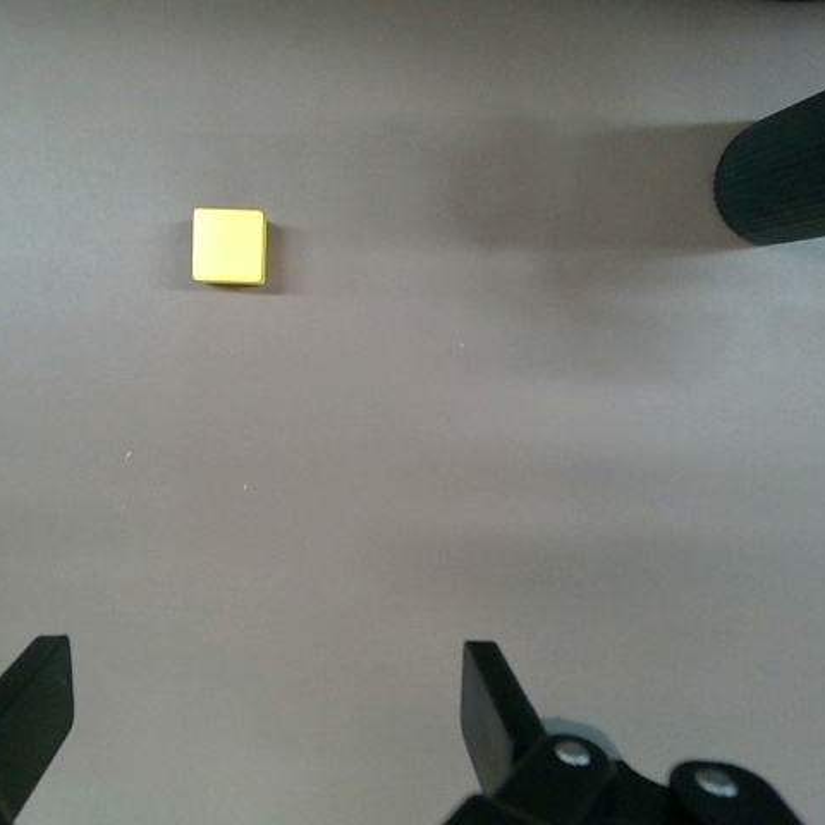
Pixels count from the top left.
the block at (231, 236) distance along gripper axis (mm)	326
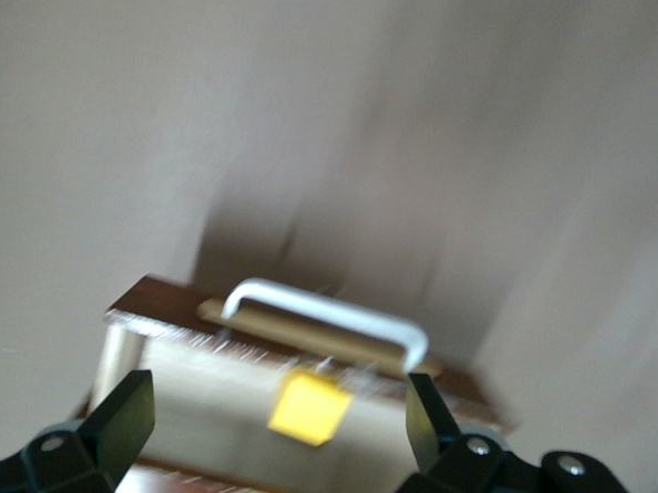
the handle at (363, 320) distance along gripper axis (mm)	174
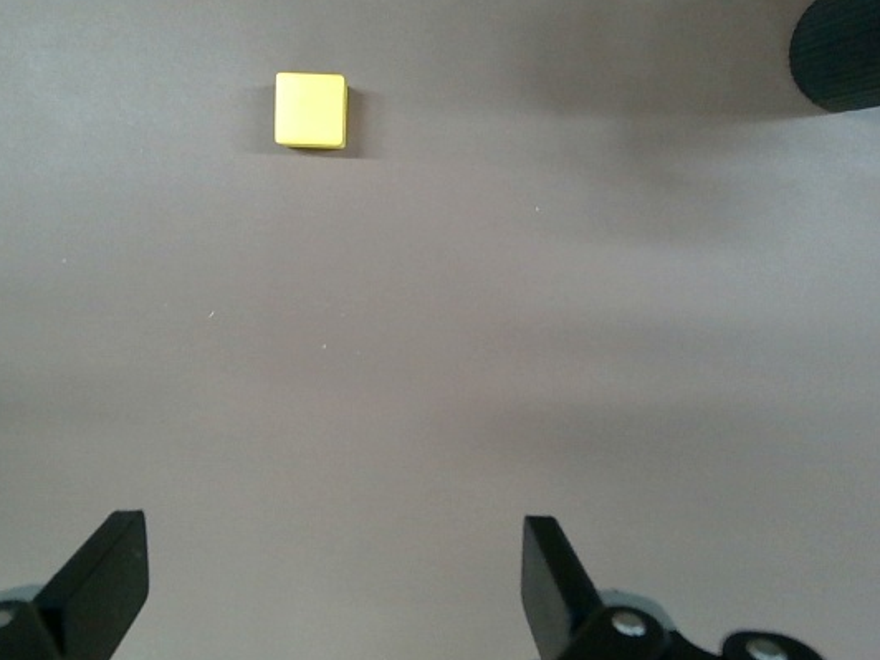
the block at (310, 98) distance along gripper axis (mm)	319
